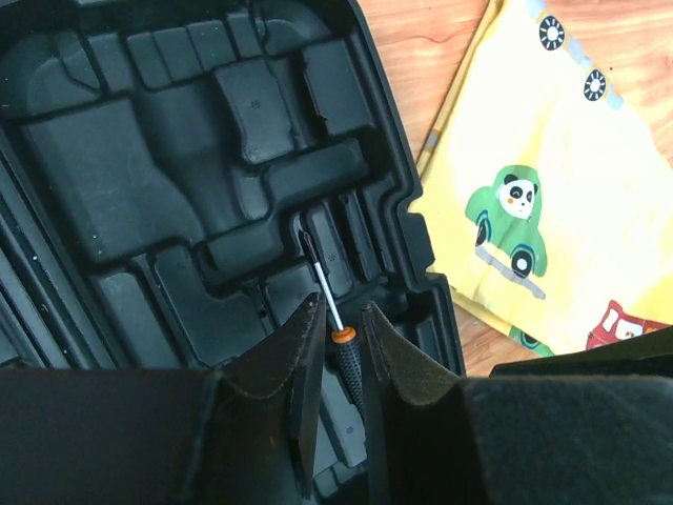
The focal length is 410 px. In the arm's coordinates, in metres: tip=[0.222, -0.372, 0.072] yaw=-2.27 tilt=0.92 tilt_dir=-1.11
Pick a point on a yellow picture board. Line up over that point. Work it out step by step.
Yellow picture board: pixel (547, 200)
Spot straight below the gripper: (305, 293)
Error right in the picture ≈ 0.173 m
Error up in the picture ≈ 0.051 m
Picture right, in the arm's axes = (cos(yaw), sin(yaw)) = (cos(-2.27), sin(-2.27)) = (-0.644, -0.765)
Picture up, in the arm's axes = (-sin(yaw), cos(yaw)) = (0.765, -0.644)
Move = error right * picture right + error up * picture up = 0.173 * (-0.644, -0.765) + 0.051 * (0.765, -0.644) = (-0.072, -0.165) m
Goal = tip + move = (0.222, -0.372) + (-0.072, -0.165) = (0.150, -0.537) m
Distance to move = sqrt((-0.072)^2 + (-0.165)^2) = 0.180 m
Lined up to begin with (within 0.02 m)? 0.180 >= 0.02, so no
